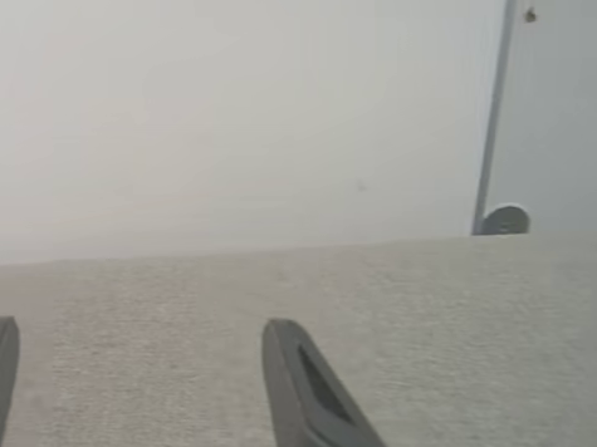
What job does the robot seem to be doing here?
Unclear; no task is evident
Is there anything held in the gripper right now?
No, nothing visible
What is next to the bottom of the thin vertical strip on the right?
A small grey rounded piece is next to the bottom of the strip.
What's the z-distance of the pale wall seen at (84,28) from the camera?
Approximately 0.489 metres
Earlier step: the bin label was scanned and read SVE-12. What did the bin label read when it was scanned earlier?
SVE-12
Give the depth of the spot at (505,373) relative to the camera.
Approximately 0.290 metres
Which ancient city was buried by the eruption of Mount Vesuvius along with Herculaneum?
Pompeii
